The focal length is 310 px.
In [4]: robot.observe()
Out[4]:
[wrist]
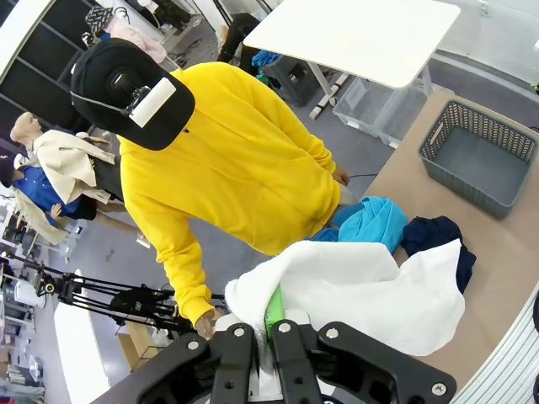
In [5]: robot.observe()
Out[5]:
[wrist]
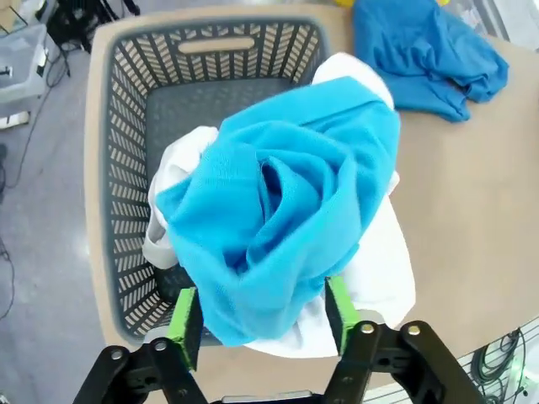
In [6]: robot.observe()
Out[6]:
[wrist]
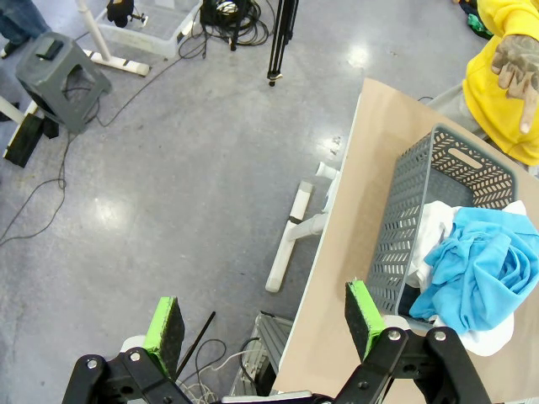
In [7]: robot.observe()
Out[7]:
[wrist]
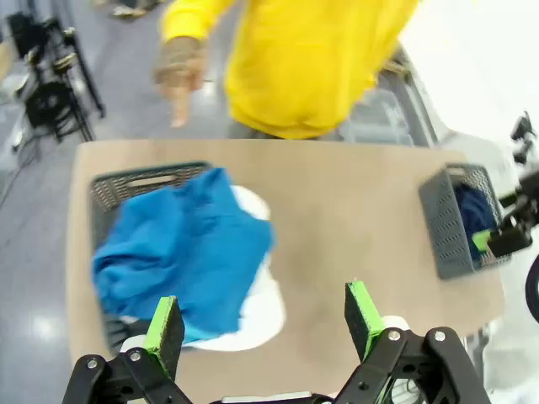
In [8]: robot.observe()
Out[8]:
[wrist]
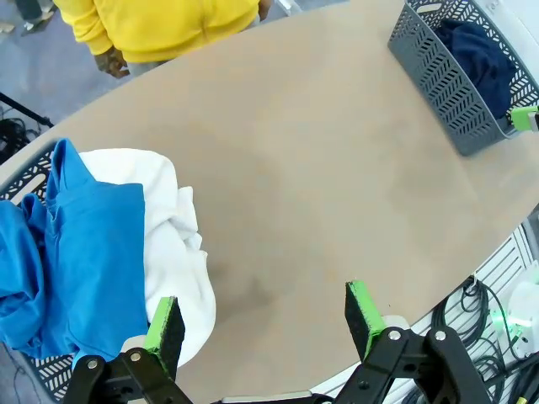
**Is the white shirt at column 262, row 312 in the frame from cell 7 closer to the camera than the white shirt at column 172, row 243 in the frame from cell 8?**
no

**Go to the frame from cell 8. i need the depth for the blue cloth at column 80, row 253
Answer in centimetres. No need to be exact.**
25

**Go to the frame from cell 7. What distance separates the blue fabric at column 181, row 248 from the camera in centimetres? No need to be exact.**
41

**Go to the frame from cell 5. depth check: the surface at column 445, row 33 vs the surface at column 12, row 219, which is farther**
surface at column 12, row 219

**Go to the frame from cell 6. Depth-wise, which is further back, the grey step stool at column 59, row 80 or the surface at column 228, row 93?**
surface at column 228, row 93

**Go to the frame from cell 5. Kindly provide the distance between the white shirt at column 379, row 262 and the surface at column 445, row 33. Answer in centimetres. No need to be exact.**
39

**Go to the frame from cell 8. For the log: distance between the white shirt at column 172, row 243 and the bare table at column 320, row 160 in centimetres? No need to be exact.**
26

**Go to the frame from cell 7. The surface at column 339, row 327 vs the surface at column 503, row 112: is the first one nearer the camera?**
yes

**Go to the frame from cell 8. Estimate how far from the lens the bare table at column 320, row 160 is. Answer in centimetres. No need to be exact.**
47

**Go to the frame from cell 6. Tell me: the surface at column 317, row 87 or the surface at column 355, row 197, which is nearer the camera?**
surface at column 355, row 197

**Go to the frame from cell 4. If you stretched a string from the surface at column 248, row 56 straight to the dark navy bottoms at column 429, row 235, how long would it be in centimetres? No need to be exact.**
255

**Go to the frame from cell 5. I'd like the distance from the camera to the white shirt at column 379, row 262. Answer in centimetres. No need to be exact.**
26

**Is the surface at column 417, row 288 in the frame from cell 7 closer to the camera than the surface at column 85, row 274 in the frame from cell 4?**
yes

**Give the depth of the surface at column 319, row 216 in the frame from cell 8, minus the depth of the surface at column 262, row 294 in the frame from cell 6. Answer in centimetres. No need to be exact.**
-86

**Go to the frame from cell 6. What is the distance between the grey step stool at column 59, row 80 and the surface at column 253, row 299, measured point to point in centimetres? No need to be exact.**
129

